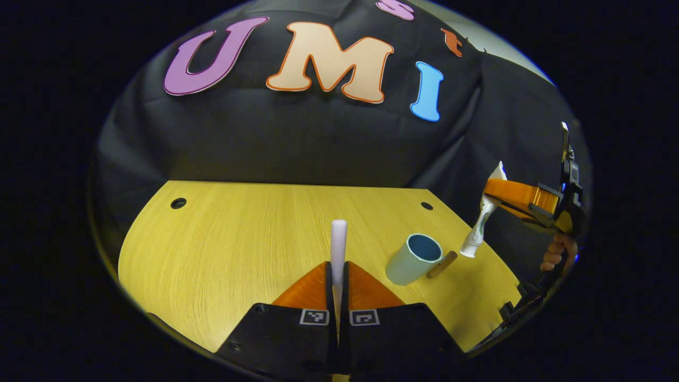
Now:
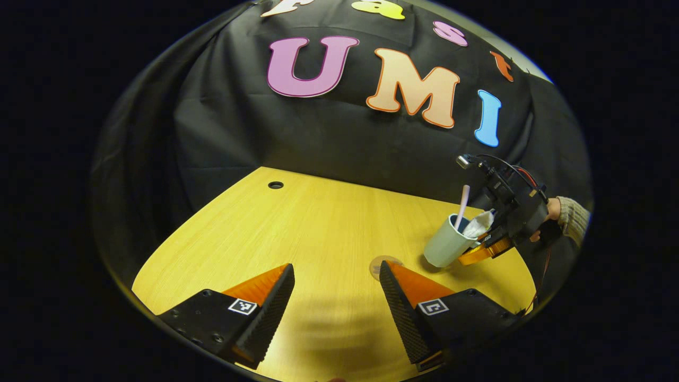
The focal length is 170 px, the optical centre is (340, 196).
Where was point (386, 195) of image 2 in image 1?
[307, 193]
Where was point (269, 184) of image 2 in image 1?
[172, 203]
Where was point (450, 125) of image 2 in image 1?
[378, 100]
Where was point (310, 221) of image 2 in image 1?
[211, 247]
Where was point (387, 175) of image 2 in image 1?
[304, 168]
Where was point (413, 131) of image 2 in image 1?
[333, 112]
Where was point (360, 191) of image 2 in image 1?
[274, 193]
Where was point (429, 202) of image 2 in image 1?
[363, 193]
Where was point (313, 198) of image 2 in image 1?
[216, 212]
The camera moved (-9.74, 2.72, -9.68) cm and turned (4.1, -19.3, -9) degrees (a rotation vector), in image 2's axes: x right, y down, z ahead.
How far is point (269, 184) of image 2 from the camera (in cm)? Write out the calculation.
Same point in image 1: (172, 203)
Lens distortion: too large to triangulate
Depth ≈ 52.8 cm
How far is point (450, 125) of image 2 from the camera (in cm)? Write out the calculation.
Same point in image 1: (378, 100)
Lens distortion: too large to triangulate
Depth ≈ 44.9 cm
